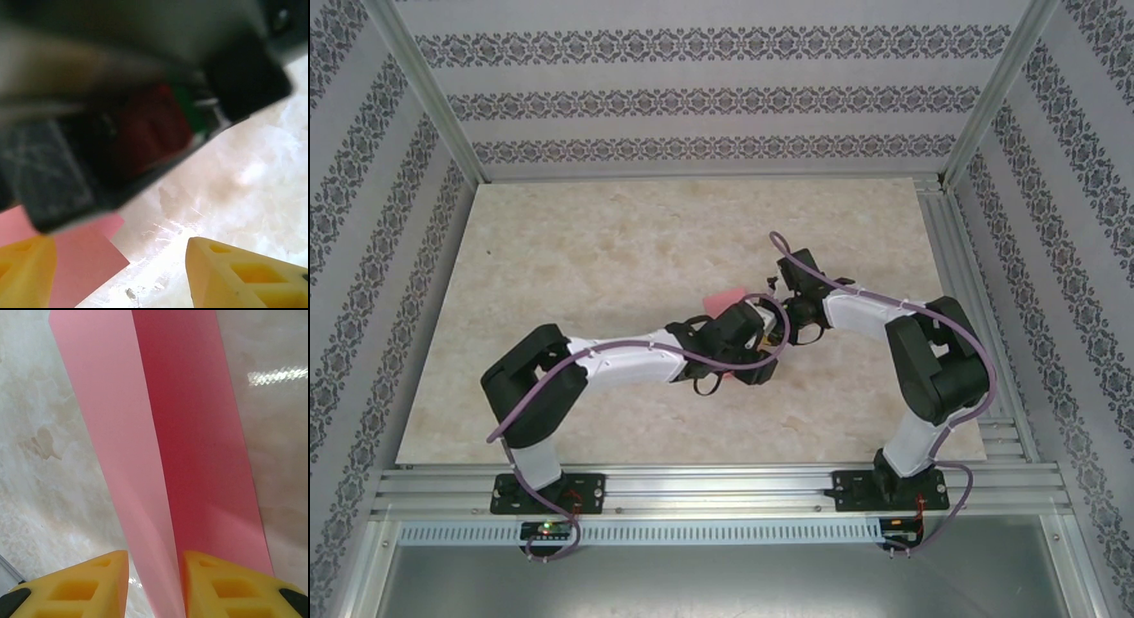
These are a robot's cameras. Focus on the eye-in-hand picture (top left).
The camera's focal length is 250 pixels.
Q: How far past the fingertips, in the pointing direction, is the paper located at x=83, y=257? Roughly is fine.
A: 3 cm
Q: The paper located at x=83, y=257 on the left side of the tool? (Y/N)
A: Y
